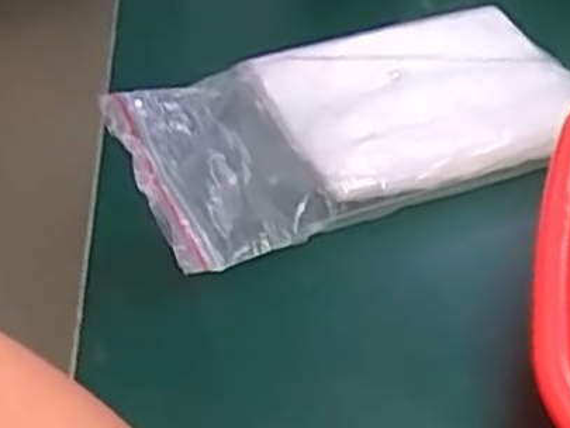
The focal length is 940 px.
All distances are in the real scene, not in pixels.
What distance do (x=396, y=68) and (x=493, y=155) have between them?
95mm

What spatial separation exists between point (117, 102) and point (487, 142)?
0.642ft

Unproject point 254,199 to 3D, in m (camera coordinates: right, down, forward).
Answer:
(-0.014, -0.007, 0.439)

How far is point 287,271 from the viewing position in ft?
1.345

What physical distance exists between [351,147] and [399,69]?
0.268 ft

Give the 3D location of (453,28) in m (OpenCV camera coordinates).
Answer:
(0.096, -0.106, 0.531)

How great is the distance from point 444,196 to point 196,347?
0.132 m

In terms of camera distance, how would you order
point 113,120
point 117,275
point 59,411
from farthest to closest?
point 113,120 > point 117,275 > point 59,411

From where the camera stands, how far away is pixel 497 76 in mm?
477

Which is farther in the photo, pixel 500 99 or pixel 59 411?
pixel 500 99

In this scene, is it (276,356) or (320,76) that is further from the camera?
(320,76)

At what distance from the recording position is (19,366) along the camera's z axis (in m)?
0.322

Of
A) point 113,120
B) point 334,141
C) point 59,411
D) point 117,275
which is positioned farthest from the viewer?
point 113,120

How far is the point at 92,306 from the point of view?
0.409 metres

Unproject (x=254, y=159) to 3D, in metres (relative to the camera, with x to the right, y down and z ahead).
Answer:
(-0.015, -0.026, 0.459)

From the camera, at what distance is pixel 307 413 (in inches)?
16.31

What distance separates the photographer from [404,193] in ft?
1.416

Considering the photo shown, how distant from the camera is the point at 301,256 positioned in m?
0.415

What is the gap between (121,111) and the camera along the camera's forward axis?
0.501 meters

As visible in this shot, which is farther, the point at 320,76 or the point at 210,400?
the point at 320,76

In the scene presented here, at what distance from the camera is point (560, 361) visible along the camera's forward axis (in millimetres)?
267

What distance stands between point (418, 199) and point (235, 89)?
0.429 feet

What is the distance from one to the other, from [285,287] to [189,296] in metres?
0.041
